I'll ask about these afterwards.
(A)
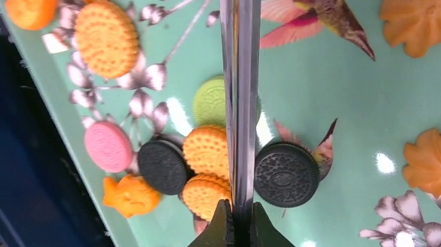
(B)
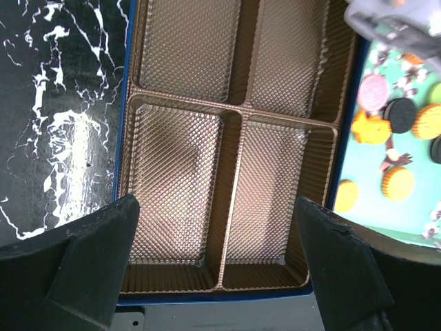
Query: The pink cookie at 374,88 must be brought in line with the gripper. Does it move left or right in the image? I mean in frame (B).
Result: left
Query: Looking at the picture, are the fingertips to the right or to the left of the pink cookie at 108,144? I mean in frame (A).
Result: right
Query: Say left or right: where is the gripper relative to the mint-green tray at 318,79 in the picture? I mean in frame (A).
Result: left
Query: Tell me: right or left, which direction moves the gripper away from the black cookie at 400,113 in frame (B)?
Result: left
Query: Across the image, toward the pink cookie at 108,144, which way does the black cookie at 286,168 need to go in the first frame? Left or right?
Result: left
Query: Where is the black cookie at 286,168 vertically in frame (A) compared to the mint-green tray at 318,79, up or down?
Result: down
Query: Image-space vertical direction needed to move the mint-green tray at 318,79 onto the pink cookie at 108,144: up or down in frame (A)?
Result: down
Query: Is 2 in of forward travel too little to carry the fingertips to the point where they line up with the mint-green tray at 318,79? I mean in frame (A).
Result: Yes.
